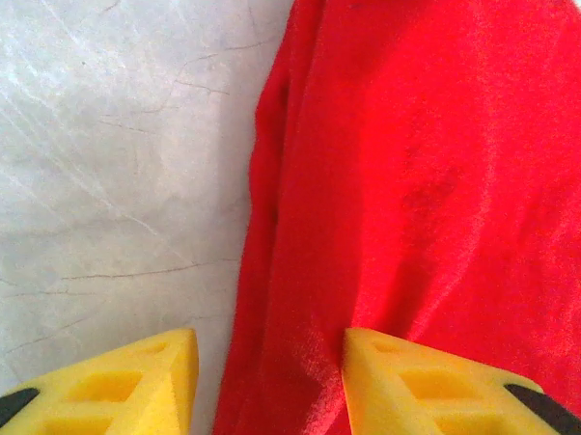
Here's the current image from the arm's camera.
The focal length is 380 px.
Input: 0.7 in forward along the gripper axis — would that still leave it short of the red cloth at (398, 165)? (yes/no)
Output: Yes.
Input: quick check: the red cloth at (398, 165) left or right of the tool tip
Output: Right.
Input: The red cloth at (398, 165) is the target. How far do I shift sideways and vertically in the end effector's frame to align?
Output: Right: 1.5 in, then up: 1.3 in.
